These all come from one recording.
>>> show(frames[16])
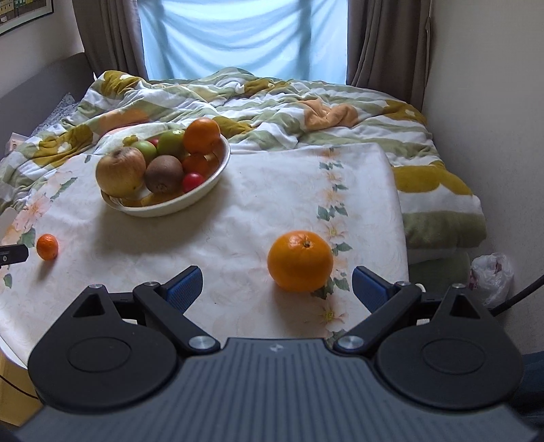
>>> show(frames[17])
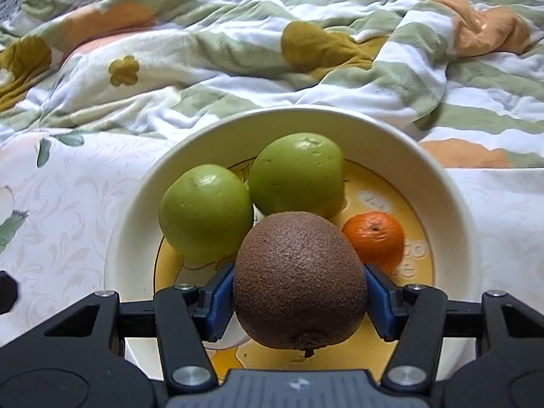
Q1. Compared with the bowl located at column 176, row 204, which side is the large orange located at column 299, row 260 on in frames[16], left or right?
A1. right

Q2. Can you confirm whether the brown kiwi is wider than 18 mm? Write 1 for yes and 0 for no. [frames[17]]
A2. 1

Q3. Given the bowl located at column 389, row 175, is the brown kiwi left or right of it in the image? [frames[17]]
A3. left

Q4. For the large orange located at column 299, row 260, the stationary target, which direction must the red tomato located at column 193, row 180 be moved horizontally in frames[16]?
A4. right

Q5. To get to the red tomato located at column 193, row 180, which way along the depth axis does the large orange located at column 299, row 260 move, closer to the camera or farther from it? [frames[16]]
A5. farther

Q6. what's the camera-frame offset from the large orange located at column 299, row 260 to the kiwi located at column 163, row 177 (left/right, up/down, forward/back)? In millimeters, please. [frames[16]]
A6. left by 159 mm / up by 81 mm / forward by 91 mm

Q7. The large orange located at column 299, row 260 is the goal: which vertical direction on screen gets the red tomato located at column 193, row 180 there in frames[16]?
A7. down

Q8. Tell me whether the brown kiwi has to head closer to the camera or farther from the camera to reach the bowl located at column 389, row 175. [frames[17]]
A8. farther

